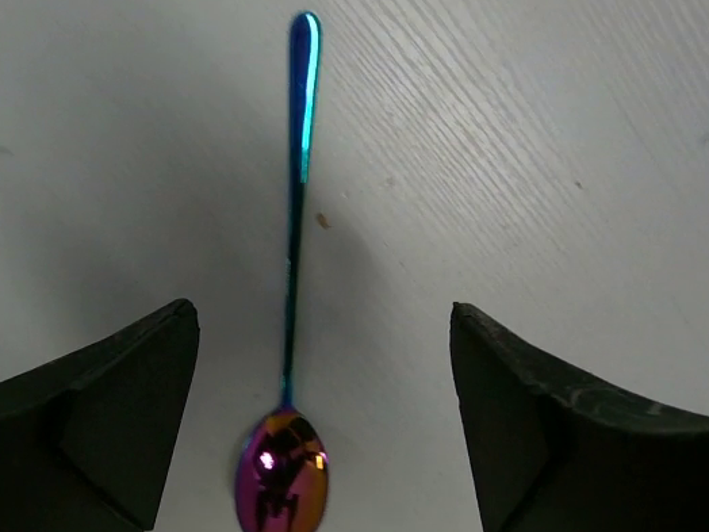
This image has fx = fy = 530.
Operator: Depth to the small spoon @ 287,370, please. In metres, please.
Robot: 0.221 m.
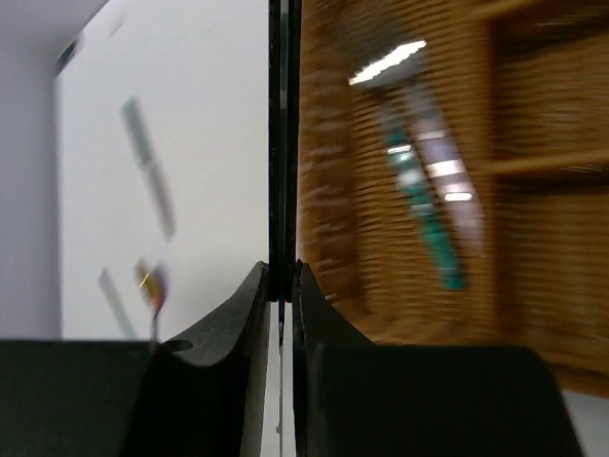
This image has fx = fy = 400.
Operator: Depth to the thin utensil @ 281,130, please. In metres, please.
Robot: 0.115 m.
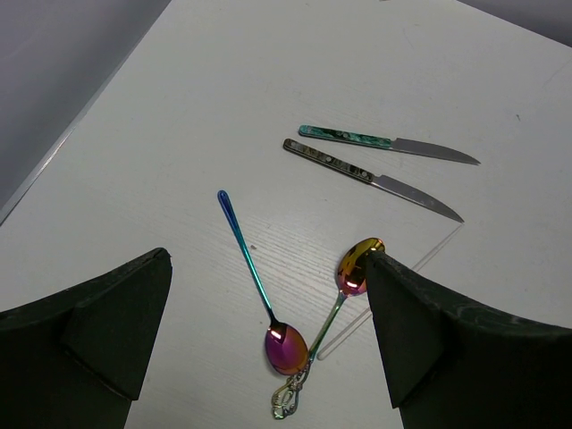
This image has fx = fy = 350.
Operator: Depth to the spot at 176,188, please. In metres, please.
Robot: 0.398 m.
